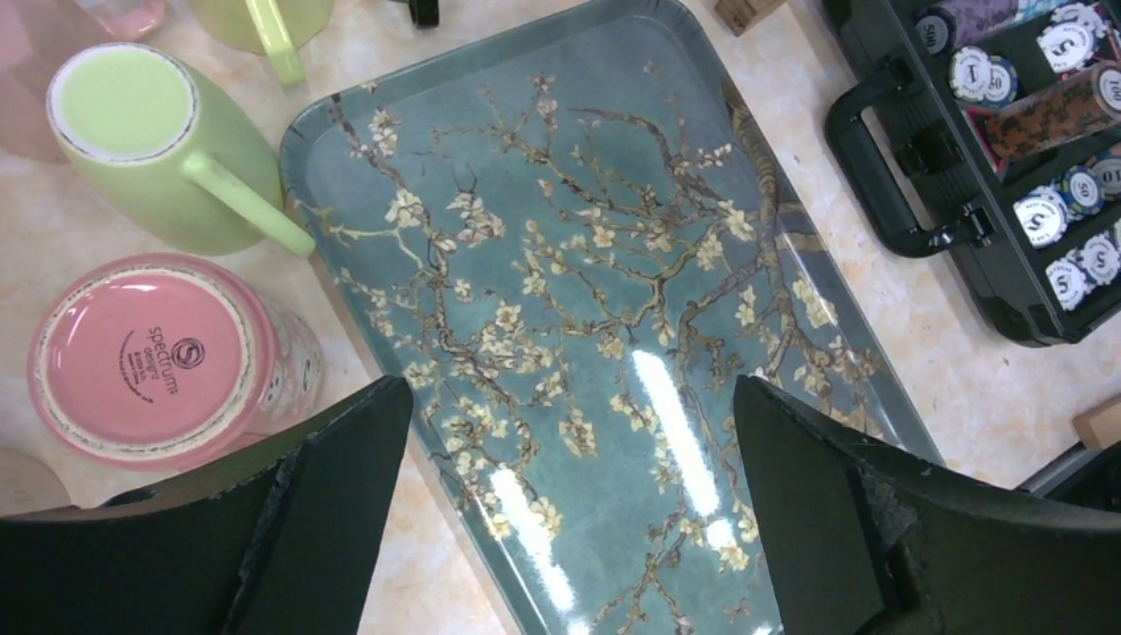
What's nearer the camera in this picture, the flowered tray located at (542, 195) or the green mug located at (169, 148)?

the green mug

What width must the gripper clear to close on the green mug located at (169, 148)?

0.073m

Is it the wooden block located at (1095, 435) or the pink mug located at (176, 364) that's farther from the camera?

the wooden block

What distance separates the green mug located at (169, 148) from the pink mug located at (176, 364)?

0.096m

